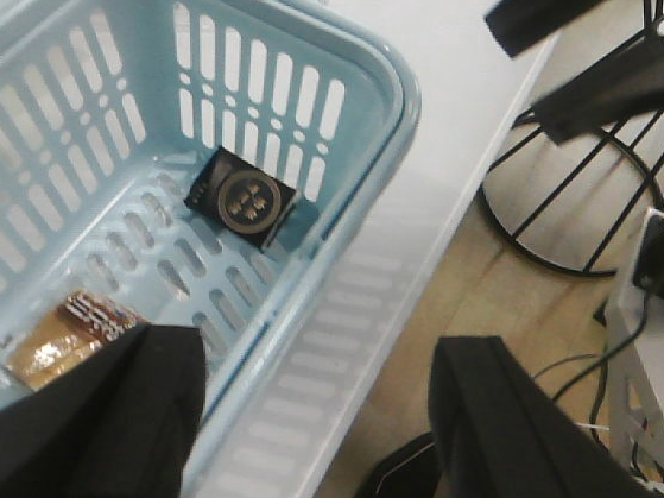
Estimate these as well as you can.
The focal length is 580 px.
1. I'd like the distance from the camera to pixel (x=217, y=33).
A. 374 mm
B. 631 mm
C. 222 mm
A
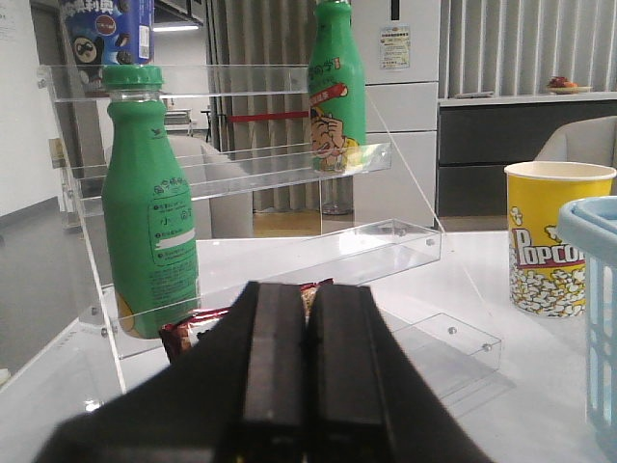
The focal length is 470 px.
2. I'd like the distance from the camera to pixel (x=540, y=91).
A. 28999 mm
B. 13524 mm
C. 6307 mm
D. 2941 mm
D
